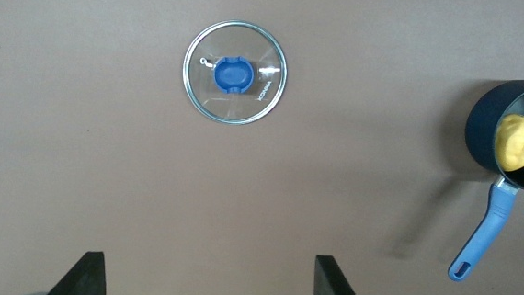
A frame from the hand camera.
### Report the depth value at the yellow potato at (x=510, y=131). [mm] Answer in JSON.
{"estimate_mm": 545}

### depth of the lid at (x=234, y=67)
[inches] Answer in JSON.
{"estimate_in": 21.5}

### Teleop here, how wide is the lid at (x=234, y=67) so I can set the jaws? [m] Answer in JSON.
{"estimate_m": 0.174}

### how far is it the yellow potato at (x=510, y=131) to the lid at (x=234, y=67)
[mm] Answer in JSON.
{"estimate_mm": 437}

